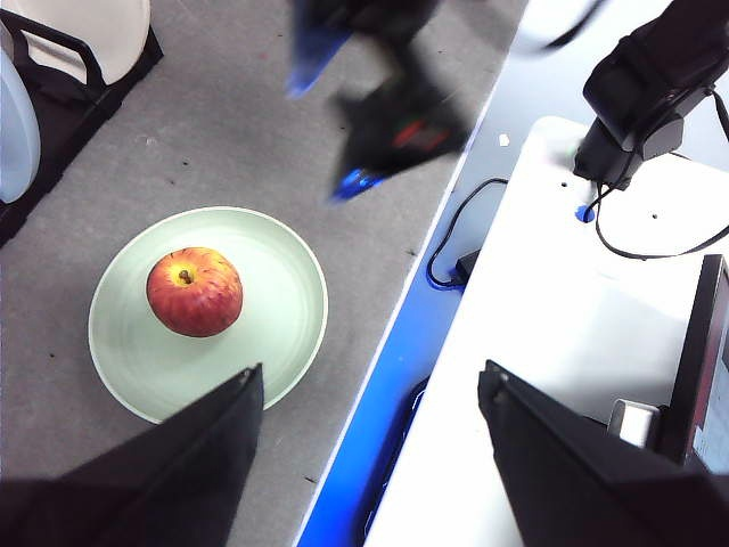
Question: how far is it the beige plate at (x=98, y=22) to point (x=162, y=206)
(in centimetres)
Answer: About 20.0 centimetres.

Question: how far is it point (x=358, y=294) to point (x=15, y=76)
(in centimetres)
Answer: About 32.5 centimetres.

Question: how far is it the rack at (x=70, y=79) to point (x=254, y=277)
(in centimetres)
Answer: About 29.3 centimetres.

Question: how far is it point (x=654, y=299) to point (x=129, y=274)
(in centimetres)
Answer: About 47.8 centimetres.

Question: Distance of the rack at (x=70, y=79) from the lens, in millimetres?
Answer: Looks like 533 millimetres.

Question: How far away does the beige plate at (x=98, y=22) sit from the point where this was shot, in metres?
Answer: It's about 0.519 metres away.

